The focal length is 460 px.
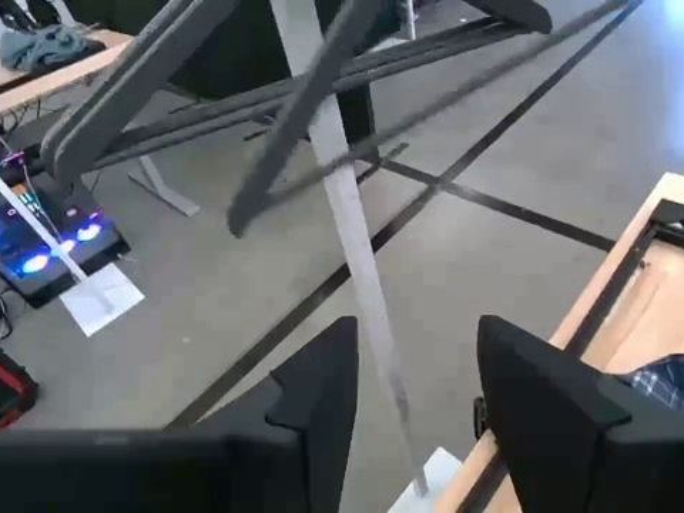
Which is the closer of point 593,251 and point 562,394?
point 562,394

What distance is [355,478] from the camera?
4.123 feet

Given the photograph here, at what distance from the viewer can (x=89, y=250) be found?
2082 mm

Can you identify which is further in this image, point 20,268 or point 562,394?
point 20,268

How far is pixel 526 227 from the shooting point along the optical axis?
1.795 metres

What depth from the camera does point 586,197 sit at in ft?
6.081

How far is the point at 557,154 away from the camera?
208.4 centimetres

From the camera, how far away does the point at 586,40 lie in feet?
9.385

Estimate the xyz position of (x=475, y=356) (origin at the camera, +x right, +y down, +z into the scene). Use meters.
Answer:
(0.425, 0.320, 1.437)

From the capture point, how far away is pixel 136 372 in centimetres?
167.7

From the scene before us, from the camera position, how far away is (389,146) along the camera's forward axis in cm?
241.6

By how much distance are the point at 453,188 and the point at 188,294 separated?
1223 mm

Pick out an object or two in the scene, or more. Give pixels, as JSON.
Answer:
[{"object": "white pole", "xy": [348, 244]}]

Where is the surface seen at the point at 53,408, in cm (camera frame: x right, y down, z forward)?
(-97.5, 51.6, 163.6)

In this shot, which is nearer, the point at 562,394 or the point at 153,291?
the point at 562,394

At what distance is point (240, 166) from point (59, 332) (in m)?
1.176

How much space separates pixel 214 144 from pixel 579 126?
202.1 cm

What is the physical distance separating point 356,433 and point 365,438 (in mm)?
29
